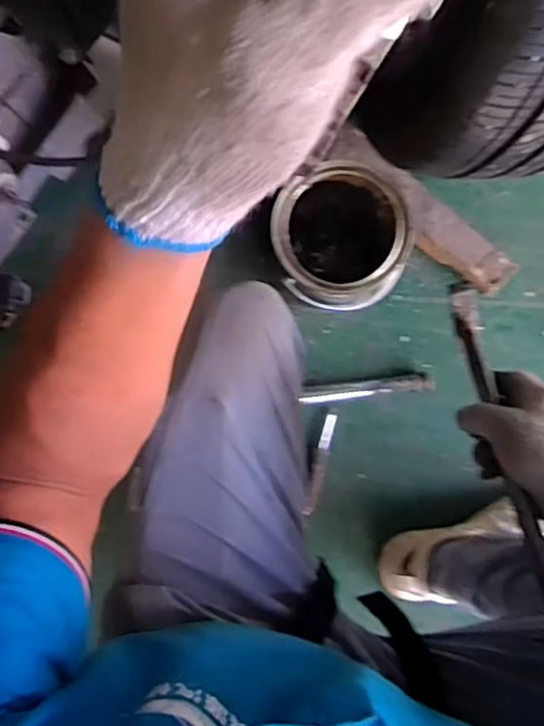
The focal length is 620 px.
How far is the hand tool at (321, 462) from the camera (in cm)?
86.0
